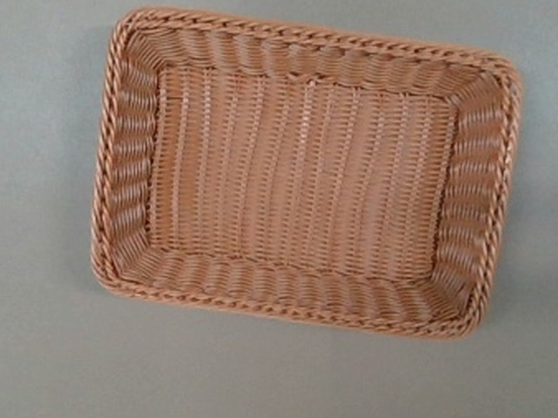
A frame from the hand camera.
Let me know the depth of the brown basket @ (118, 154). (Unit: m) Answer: Approx. 0.544 m
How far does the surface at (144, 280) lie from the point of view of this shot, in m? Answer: Approx. 0.561 m
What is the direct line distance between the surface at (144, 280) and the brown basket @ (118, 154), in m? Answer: Approx. 0.112 m
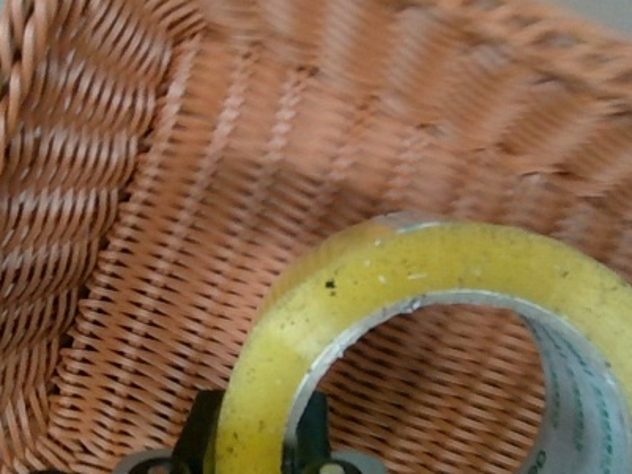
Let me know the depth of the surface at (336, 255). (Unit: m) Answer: Approx. 0.138 m
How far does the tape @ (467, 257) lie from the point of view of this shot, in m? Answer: Approx. 0.131 m
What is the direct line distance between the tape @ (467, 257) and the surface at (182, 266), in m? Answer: Approx. 0.134 m
